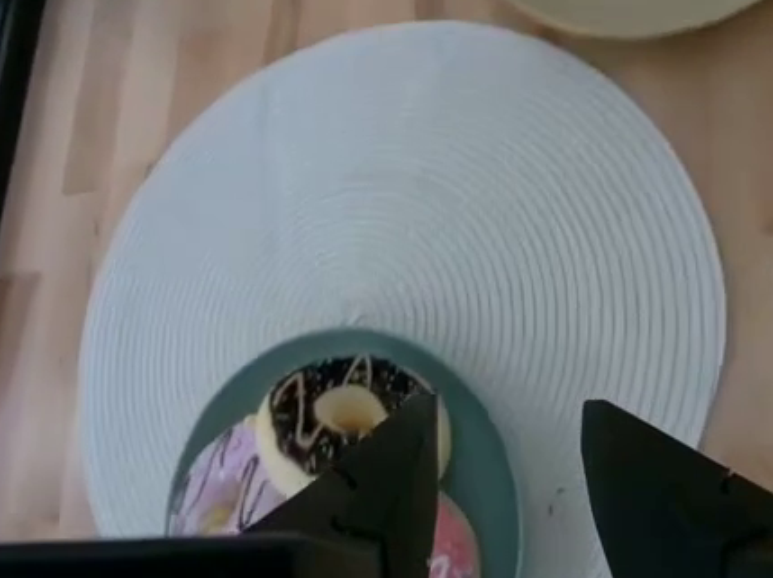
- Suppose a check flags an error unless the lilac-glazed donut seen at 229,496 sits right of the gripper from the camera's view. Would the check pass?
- No.
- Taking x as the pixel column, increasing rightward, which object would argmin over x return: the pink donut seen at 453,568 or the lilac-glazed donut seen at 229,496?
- The lilac-glazed donut.
